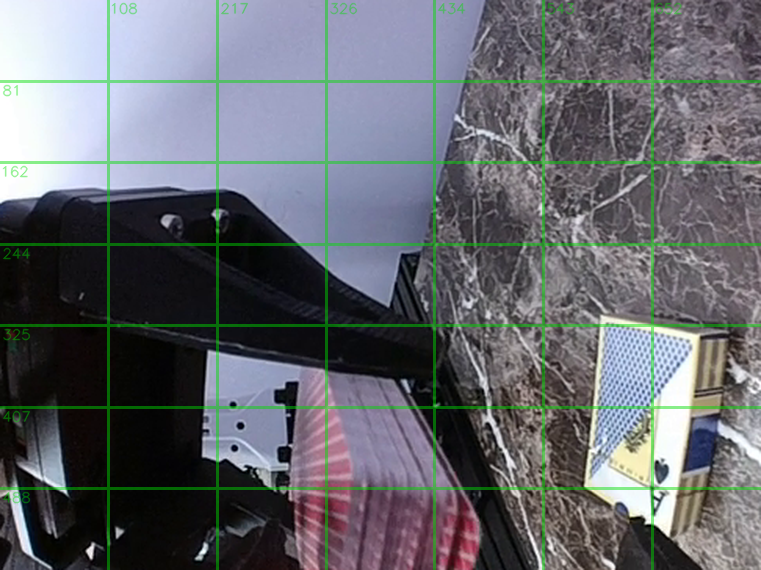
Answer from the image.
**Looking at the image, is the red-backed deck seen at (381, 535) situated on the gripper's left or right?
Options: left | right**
left

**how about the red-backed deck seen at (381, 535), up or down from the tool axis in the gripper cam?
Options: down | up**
up

